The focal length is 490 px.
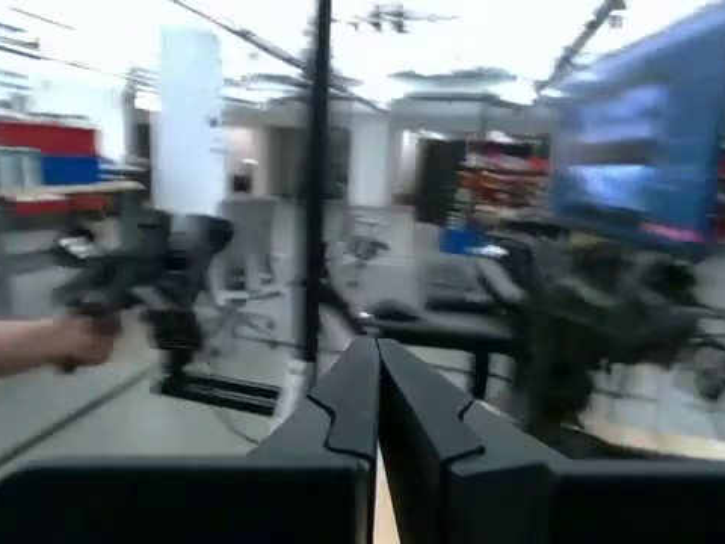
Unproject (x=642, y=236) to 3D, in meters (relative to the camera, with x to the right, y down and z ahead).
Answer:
(0.594, -0.075, 1.080)

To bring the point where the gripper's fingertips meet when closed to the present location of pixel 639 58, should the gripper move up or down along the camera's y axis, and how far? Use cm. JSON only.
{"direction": "up", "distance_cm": 49.8}

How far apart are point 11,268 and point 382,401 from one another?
398.7 centimetres

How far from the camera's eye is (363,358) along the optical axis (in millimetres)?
93

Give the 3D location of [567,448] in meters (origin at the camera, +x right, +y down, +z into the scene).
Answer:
(0.309, 0.268, 0.761)

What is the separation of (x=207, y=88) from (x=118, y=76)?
1.710 meters

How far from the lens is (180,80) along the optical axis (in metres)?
3.412

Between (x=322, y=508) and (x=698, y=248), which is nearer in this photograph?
(x=322, y=508)

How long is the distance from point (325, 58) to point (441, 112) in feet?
14.098

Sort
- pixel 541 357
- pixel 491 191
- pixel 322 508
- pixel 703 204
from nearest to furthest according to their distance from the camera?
pixel 322 508 → pixel 541 357 → pixel 703 204 → pixel 491 191

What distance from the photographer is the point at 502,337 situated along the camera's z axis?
1127mm

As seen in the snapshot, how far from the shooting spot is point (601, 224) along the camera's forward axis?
1.257 m

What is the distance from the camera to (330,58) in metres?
0.691

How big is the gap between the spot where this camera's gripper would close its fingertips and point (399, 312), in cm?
107.7

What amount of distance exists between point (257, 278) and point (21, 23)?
9.798 feet

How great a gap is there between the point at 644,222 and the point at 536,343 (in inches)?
20.91

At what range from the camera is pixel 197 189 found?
11.712ft

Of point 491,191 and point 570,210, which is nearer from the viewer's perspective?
point 570,210

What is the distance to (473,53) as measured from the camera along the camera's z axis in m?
4.541

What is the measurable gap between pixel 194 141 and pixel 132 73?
173.9 centimetres

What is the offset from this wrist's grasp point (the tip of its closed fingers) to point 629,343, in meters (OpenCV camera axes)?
(0.270, 0.055, 0.411)

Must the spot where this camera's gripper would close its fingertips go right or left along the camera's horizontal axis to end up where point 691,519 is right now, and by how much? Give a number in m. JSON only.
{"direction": "right", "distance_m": 0.021}

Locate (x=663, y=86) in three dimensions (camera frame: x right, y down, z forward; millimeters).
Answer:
(611, -377, 1035)

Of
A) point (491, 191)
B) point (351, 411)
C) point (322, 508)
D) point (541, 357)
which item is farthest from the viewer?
point (491, 191)

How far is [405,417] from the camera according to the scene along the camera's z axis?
0.078 metres

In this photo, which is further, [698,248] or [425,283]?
[425,283]

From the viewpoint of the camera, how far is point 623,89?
1.194 meters
